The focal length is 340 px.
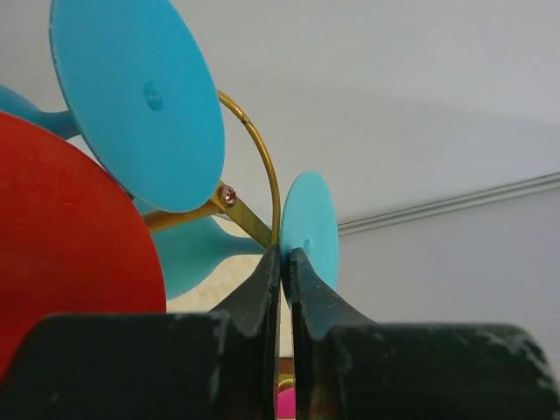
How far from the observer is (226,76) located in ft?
1.253

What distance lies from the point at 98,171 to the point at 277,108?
1.264 feet

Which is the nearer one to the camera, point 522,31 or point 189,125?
point 189,125

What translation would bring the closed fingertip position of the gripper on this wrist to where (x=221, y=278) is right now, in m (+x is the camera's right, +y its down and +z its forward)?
(-0.122, 0.112, 0.512)

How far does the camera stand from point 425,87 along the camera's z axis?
0.444 m

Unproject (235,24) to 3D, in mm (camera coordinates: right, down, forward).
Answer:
(-46, -175, 319)

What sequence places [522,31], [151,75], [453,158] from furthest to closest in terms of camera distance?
1. [453,158]
2. [522,31]
3. [151,75]

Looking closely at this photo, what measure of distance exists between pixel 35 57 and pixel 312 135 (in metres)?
0.348

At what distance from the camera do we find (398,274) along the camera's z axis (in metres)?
0.937

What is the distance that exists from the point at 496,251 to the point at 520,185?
17.6 cm

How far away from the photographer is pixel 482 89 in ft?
1.517

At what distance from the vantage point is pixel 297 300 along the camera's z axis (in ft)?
0.289

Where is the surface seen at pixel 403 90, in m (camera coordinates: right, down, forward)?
(0.157, -0.157, 0.446)

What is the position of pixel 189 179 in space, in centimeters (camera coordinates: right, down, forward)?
(-3.2, -1.0, 11.4)

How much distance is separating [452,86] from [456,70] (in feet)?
0.103

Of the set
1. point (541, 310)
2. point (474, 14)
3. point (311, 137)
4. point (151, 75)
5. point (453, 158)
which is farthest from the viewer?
point (541, 310)

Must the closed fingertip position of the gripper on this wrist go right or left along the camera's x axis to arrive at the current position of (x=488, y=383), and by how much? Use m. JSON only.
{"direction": "right", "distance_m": 0.017}

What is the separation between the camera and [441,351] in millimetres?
32

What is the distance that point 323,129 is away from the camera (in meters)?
0.511

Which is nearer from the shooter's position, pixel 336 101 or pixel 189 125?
pixel 189 125

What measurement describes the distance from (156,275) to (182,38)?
3.18 inches

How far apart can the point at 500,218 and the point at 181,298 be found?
0.785 metres

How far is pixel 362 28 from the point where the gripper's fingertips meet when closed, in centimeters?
28.9

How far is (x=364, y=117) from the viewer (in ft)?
1.628

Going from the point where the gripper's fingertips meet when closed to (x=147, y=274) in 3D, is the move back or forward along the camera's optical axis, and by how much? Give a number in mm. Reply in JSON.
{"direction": "back", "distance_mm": 51}

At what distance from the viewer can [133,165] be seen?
9.6cm

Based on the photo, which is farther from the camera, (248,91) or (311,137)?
(311,137)
